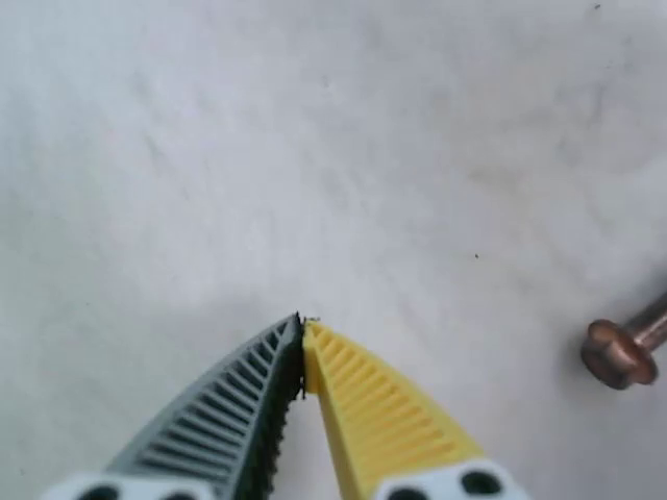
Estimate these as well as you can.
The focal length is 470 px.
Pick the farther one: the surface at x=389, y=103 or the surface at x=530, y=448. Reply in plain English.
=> Between the surface at x=389, y=103 and the surface at x=530, y=448, the more distant from the lens is the surface at x=389, y=103.
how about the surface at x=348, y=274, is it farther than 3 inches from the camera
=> Yes
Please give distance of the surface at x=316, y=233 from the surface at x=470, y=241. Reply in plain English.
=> The distance from the surface at x=316, y=233 to the surface at x=470, y=241 is 1.9 inches.
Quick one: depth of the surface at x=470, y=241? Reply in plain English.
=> The camera is separated from the surface at x=470, y=241 by 5.8 inches.
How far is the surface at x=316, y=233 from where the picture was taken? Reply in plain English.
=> Along the camera's viewing axis, the surface at x=316, y=233 is 6.0 inches out.
